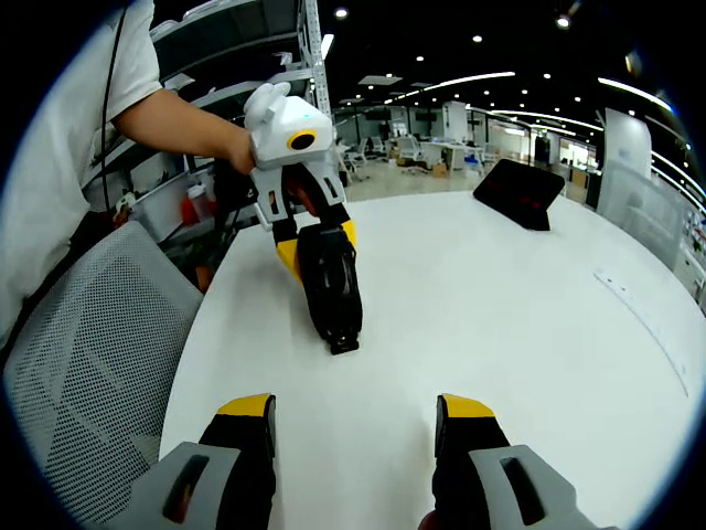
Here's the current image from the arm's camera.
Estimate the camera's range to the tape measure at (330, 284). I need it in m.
0.183 m or so.
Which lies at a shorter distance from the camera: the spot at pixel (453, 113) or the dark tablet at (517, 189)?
The dark tablet at (517, 189) is nearer.
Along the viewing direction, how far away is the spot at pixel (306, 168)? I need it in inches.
The camera is 8.9 in from the spot at pixel (306, 168).
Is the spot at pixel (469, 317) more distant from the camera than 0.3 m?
No
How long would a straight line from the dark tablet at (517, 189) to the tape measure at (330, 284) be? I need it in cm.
Close to 47.3 cm.
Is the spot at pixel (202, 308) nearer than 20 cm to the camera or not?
No
